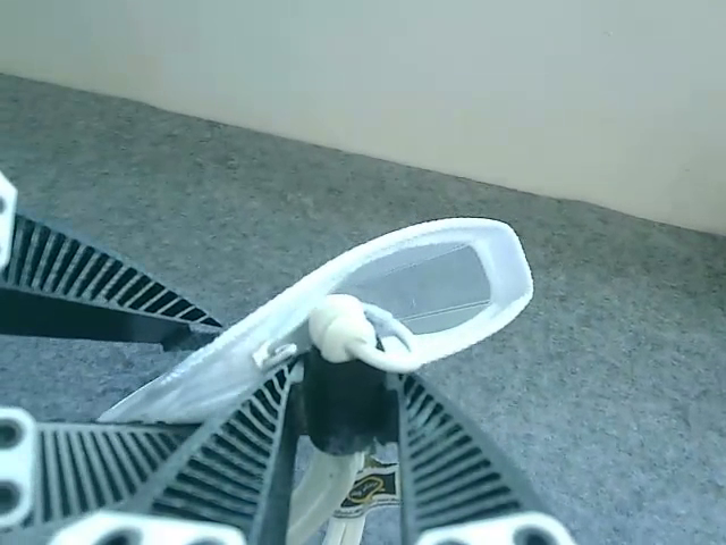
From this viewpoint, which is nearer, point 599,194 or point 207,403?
point 207,403

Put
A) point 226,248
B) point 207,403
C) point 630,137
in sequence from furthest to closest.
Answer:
point 630,137 → point 226,248 → point 207,403

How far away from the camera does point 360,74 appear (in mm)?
495

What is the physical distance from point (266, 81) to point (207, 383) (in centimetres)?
45.6

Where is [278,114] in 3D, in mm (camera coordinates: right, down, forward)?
(-103, -168, 541)

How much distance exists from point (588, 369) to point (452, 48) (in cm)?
30.0

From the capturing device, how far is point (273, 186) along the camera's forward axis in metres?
0.48

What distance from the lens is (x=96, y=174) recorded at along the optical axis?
1.490 ft

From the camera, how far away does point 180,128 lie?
0.53m

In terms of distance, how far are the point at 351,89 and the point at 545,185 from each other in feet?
0.73

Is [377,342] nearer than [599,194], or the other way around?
[377,342]

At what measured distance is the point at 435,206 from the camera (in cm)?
49.6

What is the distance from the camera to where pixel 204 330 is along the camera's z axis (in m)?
0.15

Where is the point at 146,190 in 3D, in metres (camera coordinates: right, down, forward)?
(-0.200, -0.072, 0.448)

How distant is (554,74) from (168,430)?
1.490 feet

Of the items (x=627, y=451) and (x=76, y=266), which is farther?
(x=627, y=451)

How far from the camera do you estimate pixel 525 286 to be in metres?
0.17

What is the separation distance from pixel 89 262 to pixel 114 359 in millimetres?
222

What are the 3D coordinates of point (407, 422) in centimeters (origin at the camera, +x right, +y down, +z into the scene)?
(0.6, 2.9, 9.8)

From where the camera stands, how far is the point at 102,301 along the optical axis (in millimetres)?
127

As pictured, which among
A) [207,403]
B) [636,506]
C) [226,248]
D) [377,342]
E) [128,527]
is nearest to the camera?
[128,527]

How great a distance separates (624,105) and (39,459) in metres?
0.51

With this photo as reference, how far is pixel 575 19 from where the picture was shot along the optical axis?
42.8 cm
